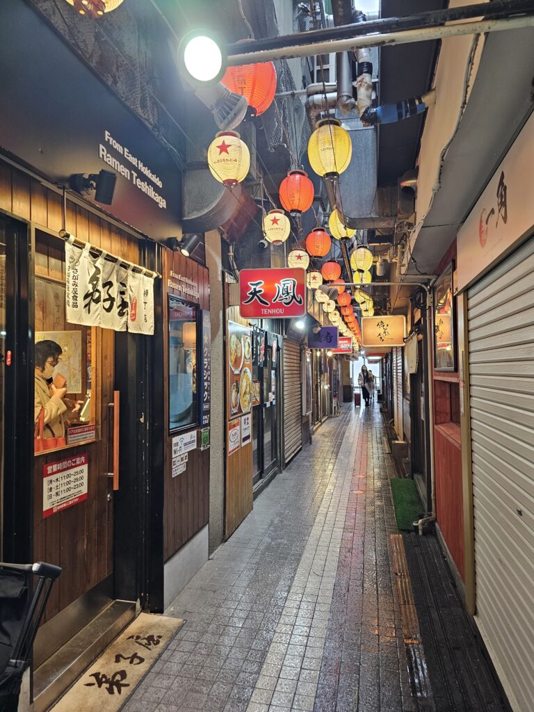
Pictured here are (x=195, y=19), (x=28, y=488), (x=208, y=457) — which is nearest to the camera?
(x=28, y=488)

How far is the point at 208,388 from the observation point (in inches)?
245

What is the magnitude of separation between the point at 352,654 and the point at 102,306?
13.7 feet

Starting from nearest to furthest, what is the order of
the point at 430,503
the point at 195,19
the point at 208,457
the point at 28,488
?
1. the point at 28,488
2. the point at 195,19
3. the point at 208,457
4. the point at 430,503

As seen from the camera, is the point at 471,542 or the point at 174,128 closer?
the point at 471,542

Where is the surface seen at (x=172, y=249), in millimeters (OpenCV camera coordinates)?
(-1194, -1353, 5246)

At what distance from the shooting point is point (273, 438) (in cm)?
1149

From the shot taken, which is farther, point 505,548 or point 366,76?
point 366,76

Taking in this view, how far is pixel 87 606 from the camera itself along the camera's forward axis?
14.4ft

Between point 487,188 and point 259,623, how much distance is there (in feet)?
16.3

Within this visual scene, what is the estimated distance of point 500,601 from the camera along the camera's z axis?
11.6ft

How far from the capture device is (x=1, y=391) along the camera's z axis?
3.12 m

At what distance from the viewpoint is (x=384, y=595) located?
16.9 feet

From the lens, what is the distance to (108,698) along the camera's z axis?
11.4ft

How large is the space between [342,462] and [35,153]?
1173 centimetres

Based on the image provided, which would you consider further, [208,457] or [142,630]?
[208,457]

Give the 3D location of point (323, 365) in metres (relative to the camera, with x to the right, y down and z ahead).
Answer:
(3.23, 0.53, 23.56)

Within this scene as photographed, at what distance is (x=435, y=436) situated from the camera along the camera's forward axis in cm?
730

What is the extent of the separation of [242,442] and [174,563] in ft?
9.17

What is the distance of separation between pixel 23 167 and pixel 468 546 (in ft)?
18.2

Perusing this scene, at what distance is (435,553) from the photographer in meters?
6.30

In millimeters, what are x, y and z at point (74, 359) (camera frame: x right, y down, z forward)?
(-1992, 32, 4289)

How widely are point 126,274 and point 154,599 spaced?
12.2 feet
